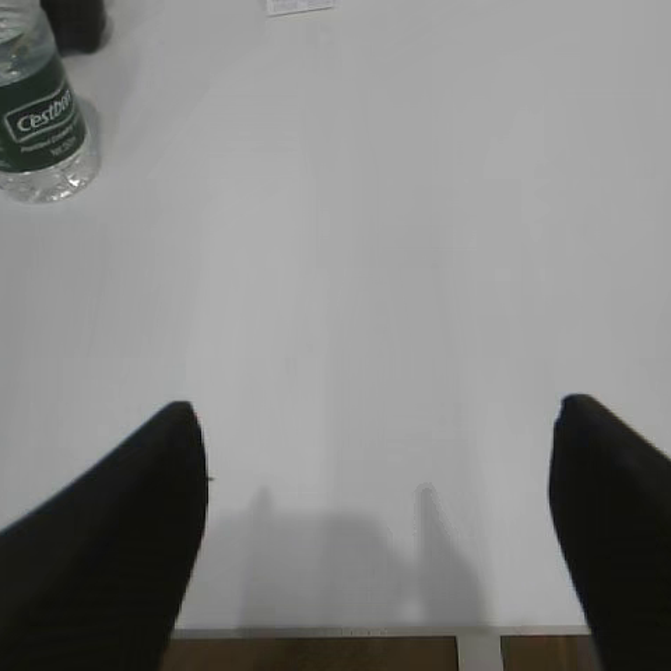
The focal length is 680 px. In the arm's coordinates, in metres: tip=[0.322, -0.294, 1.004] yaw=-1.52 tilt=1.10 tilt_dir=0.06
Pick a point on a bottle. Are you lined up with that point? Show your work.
Bottle: pixel (3, 80)
Going straight down, the gripper lands at: (390, 667)
Gap right in the picture ≈ -0.171 m
Gap up in the picture ≈ 0.229 m
Picture right, in the arm's axes = (cos(yaw), sin(yaw)) = (cos(-1.52), sin(-1.52)) = (0.051, -0.999)
Picture up, in the arm's axes = (-sin(yaw), cos(yaw)) = (0.999, 0.051)
Move = gap right × picture right + gap up × picture up = -0.171 × (0.051, -0.999) + 0.229 × (0.999, 0.051) = (0.220, 0.183) m
New position = tip + move = (0.322, -0.294) + (0.220, 0.183) = (0.542, -0.111) m
Length of the move = √(0.220² + 0.183²) = 0.286 m
Lined up (within 0.02 m)? 0.286 ≥ 0.02, so no
